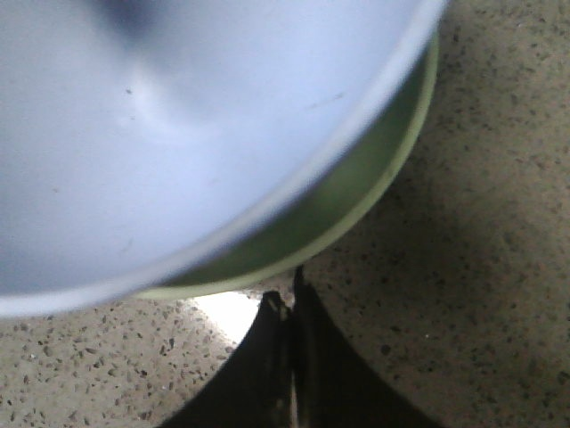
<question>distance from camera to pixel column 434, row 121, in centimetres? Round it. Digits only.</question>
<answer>17</answer>
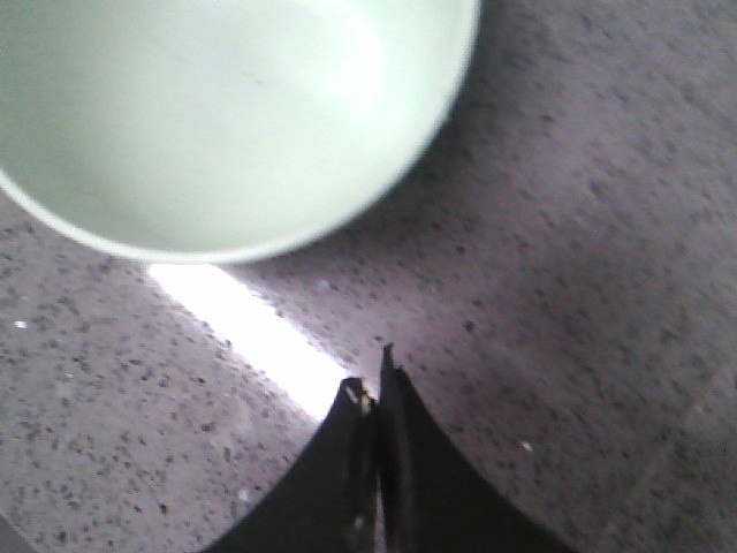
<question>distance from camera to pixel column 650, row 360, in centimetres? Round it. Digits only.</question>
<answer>17</answer>
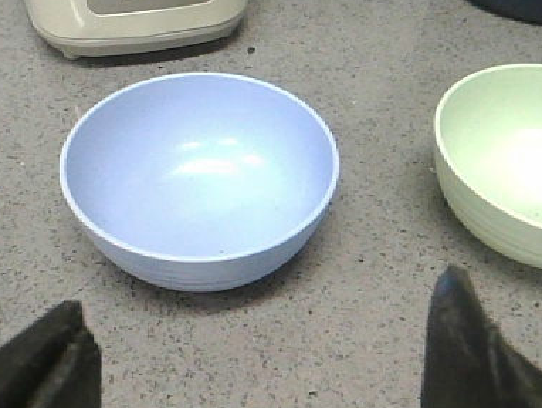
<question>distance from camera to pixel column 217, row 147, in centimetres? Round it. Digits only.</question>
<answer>40</answer>
